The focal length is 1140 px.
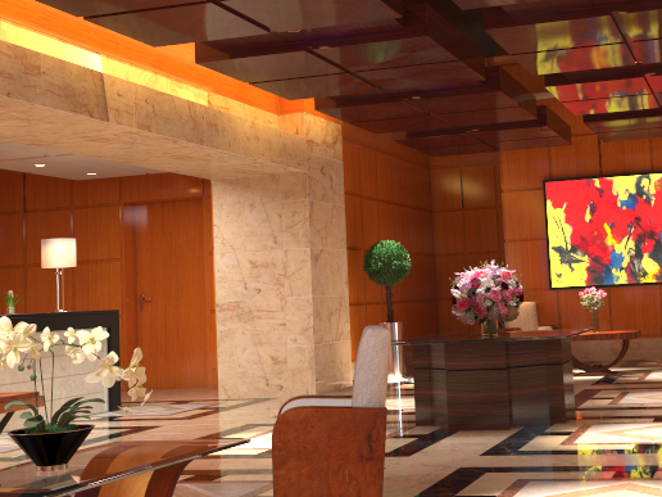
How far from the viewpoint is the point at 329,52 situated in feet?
32.5

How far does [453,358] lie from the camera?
9449 millimetres

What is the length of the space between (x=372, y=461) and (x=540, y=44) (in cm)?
536

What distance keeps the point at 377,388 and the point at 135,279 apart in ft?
37.8

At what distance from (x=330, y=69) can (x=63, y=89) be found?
257 cm

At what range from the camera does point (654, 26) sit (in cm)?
932

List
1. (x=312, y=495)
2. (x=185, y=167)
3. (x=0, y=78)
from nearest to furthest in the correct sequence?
(x=312, y=495), (x=0, y=78), (x=185, y=167)

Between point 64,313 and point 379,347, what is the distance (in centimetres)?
743

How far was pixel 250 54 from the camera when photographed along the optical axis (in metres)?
10.0

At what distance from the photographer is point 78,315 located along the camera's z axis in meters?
12.8

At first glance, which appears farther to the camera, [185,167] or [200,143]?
[185,167]

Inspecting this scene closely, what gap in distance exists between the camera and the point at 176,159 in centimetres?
1255

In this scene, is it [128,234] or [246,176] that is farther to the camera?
[128,234]

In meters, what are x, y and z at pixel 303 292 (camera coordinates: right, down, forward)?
(-0.33, 0.53, 14.15)

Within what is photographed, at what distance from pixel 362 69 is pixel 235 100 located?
2.83 m

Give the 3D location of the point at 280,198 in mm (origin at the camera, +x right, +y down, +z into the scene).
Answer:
(-627, -630, 14300)

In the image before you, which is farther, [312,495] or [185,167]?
[185,167]

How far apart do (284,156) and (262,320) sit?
7.08 feet

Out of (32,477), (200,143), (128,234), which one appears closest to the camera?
(32,477)

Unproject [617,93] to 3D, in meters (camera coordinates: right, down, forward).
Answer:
(3.22, -1.74, 12.49)

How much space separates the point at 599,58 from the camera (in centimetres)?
1056

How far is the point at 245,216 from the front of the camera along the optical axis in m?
14.5

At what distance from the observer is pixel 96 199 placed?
16.7m
